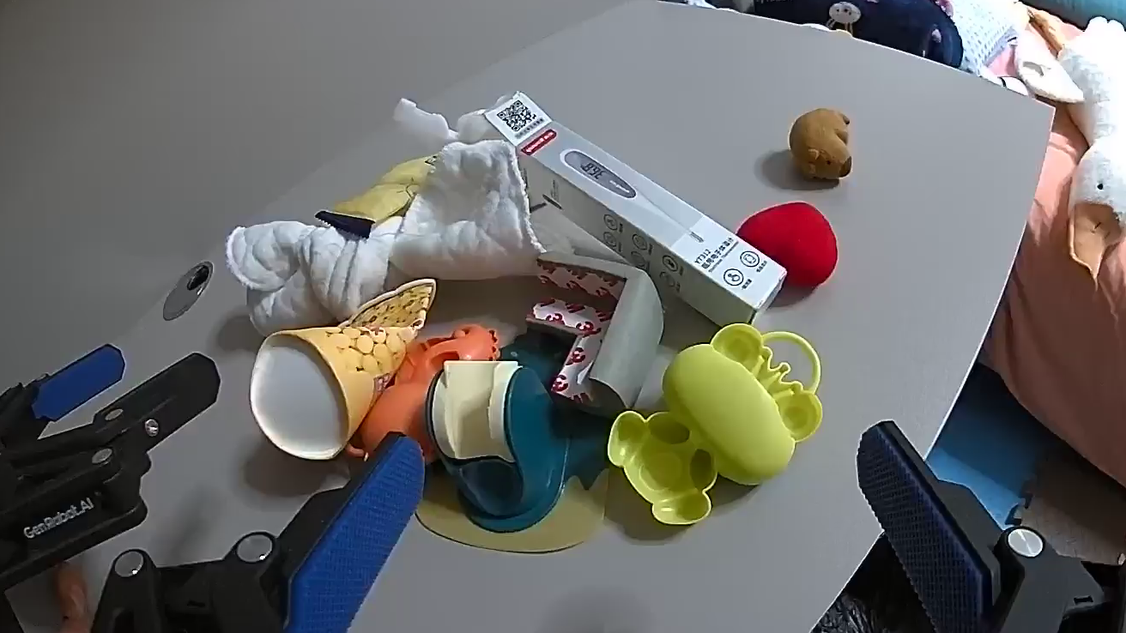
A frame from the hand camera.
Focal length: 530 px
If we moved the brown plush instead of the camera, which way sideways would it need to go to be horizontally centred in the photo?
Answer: left
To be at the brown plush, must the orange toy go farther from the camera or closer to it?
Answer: farther
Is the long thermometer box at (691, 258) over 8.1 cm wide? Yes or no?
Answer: No.
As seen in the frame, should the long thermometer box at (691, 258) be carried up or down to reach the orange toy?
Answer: down
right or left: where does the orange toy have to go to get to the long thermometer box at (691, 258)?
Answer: right
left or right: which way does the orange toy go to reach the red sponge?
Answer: right
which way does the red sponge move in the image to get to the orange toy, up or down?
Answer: down
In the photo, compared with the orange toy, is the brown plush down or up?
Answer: up
